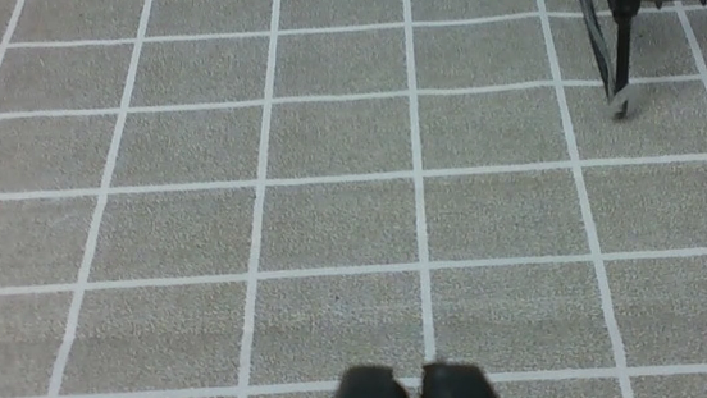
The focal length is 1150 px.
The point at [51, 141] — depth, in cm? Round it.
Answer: 38 centimeters
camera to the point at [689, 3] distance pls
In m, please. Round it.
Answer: 0.42 meters
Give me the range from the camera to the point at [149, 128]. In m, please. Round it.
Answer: 0.38 meters
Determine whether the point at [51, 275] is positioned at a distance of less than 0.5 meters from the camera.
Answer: yes
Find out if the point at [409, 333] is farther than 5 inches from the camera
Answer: yes
